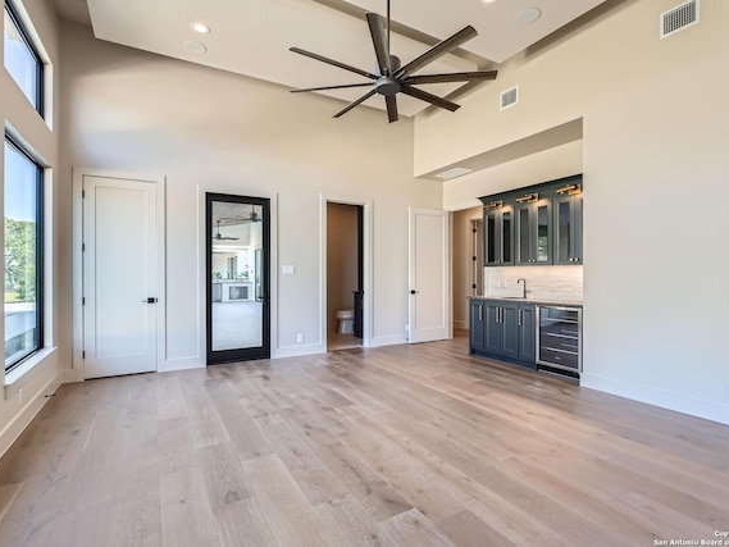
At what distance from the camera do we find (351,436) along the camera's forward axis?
118 inches

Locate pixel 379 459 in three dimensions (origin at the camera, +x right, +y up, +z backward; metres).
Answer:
(0.11, -1.29, -2.63)

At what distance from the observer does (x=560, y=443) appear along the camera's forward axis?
284 cm

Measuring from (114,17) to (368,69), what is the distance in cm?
278

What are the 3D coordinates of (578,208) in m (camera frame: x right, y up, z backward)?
(2.64, 0.81, -4.69)

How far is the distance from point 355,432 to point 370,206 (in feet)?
13.8

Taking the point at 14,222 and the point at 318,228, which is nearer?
the point at 14,222

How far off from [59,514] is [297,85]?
16.9ft

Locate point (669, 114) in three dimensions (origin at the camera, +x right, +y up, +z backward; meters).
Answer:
(2.87, 1.50, -3.57)

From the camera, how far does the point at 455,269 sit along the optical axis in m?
8.93

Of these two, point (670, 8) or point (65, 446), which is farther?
point (670, 8)

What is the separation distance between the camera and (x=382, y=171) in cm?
663

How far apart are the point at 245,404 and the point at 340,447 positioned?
4.43 ft

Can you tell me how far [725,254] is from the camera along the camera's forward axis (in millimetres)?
3214

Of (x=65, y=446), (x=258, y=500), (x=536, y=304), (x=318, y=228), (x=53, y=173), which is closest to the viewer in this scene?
(x=258, y=500)

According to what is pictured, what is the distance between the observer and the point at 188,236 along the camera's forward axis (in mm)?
5081

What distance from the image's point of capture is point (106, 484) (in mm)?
2296

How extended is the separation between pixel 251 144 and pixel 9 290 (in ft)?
11.1

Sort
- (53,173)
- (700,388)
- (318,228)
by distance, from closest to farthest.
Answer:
(700,388)
(53,173)
(318,228)

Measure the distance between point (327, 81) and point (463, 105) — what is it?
2.10 m

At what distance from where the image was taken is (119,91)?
4.67 meters

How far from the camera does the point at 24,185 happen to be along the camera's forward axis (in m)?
3.57

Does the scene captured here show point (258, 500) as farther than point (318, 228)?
No
